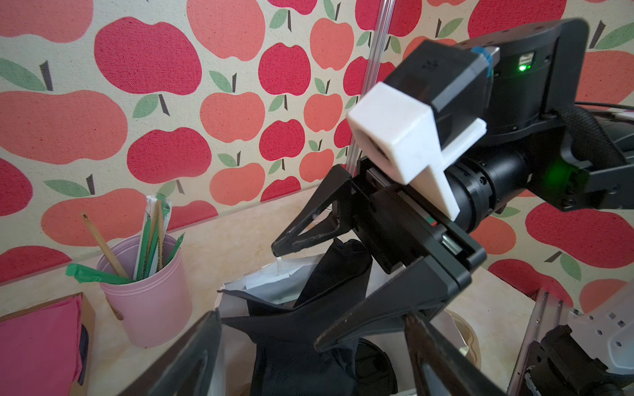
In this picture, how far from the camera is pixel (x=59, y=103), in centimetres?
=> 41.1 centimetres
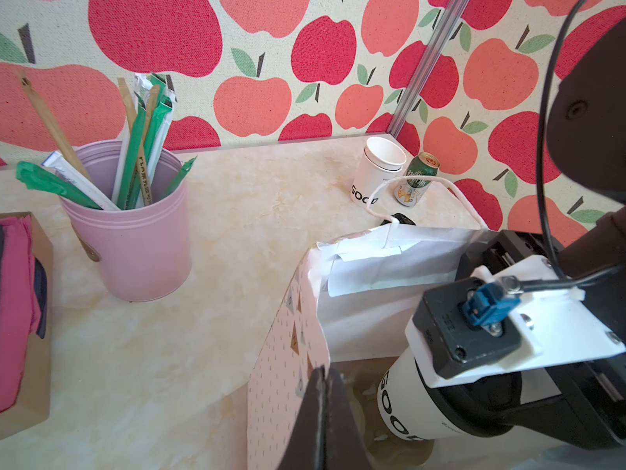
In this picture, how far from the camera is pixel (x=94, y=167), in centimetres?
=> 29.1 centimetres
